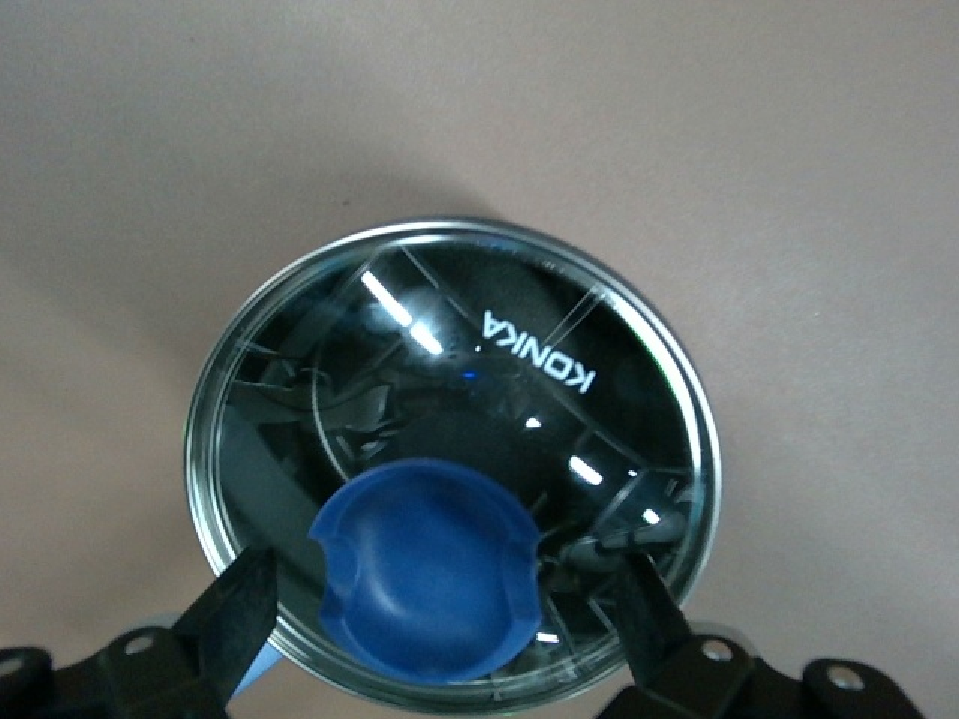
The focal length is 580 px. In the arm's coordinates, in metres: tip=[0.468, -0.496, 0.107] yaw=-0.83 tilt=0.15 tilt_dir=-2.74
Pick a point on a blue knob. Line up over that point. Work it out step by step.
Blue knob: at (427, 569)
Going straight down, the gripper lands at: (447, 585)
Gap right in the image ≈ -0.003 m
Gap up in the image ≈ 0.013 m
Image right, in the arm's axes = (cos(yaw), sin(yaw)) = (cos(-0.83), sin(-0.83)) = (0.675, -0.738)
Image up, in the arm's axes = (-sin(yaw), cos(yaw)) = (0.738, 0.675)
Move = gap right × image right + gap up × image up = -0.003 × (0.675, -0.738) + 0.013 × (0.738, 0.675) = (0.008, 0.011) m
New position = tip + move = (0.468, -0.496) + (0.008, 0.011) = (0.476, -0.485) m
Length of the move = √(0.008² + 0.011²) = 0.014 m
Lined up before moving (within 0.02 m)? 0.014 < 0.02, so yes
